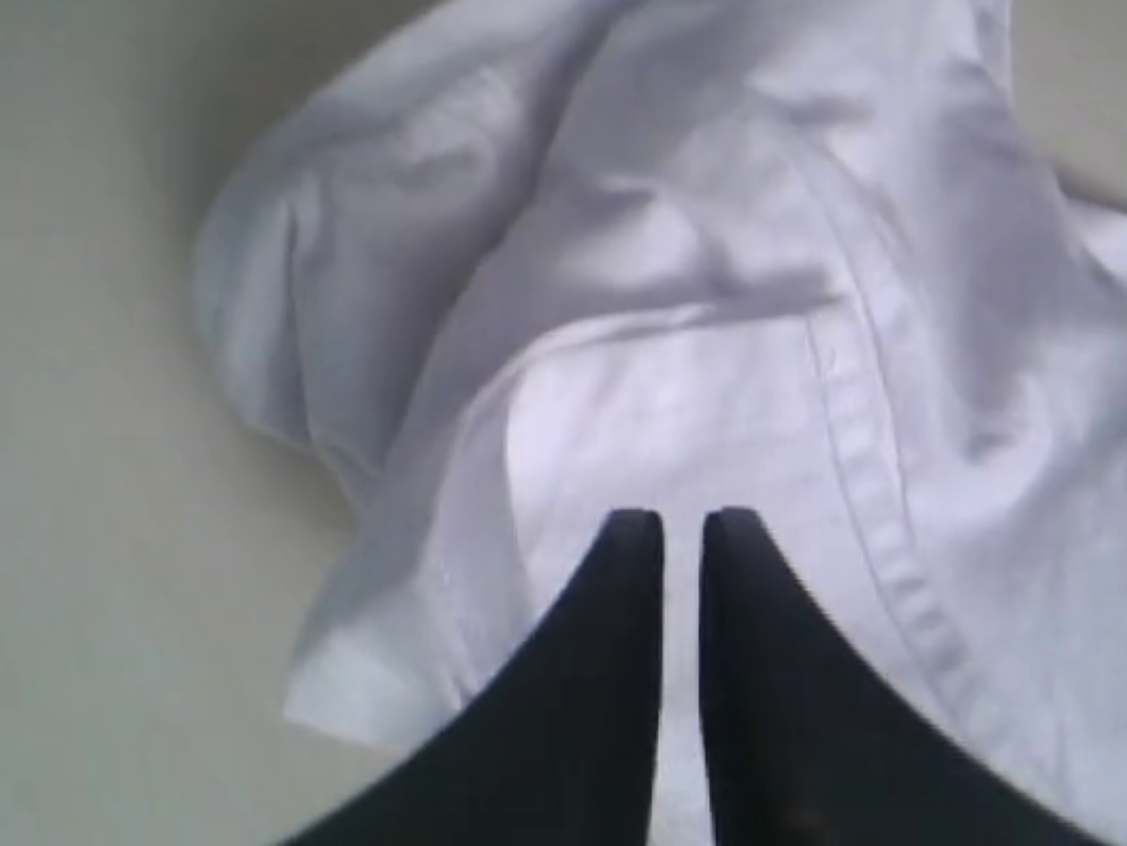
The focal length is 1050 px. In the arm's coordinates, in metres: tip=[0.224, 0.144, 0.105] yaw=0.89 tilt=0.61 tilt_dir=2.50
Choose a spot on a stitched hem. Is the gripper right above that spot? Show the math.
Stitched hem: at (872, 465)
Going straight down, the gripper lands at: (675, 568)
Error right in the image ≈ 0.038 m
Error up in the image ≈ 0.019 m
Image right, in the arm's axes = (cos(yaw), sin(yaw)) = (cos(0.89), sin(0.89)) = (0.629, 0.777)
Image up, in the arm's axes = (-sin(yaw), cos(yaw)) = (-0.777, 0.629)
Move = error right × image right + error up × image up = 0.038 × (0.629, 0.777) + 0.019 × (-0.777, 0.629) = (0.009, 0.041) m
New position = tip + move = (0.224, 0.144) + (0.009, 0.041) = (0.233, 0.185) m
Distance to move = √(0.009² + 0.041²) = 0.042 m
Lined up (within 0.02 m)? 0.042 ≥ 0.02, so no
